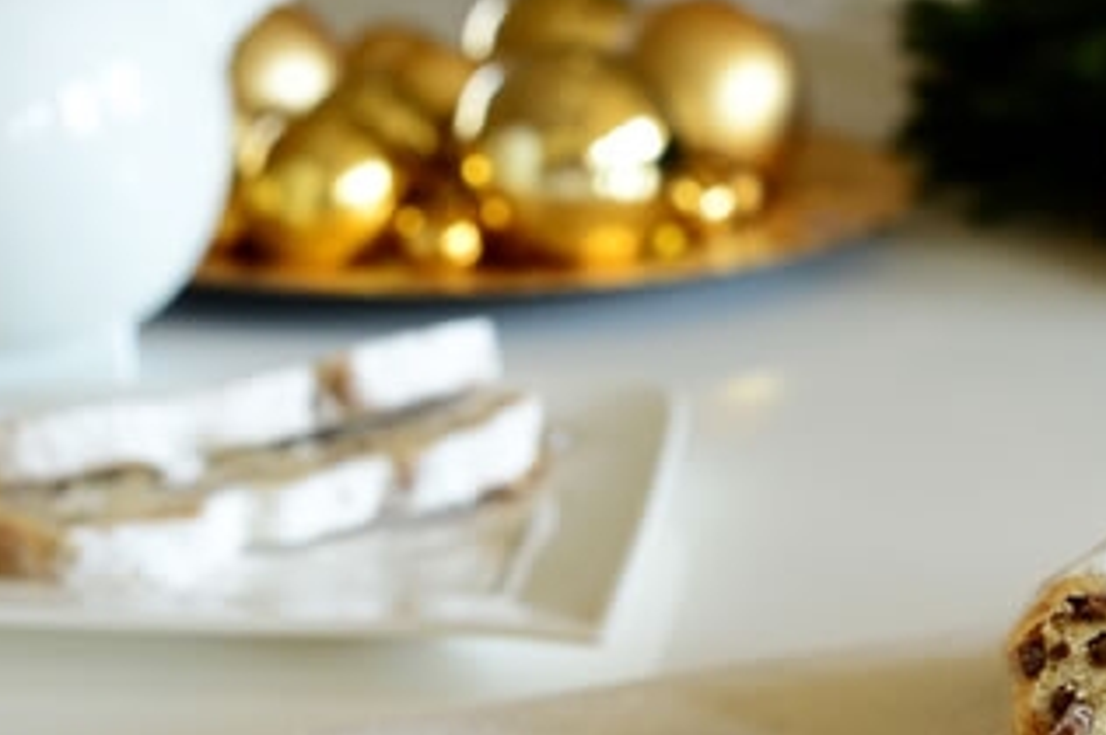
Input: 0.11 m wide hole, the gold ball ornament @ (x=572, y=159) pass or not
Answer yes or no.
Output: Yes.
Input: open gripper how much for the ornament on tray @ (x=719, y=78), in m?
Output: About 0.05 m.
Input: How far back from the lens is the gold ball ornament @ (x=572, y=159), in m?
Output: About 1.23 m.
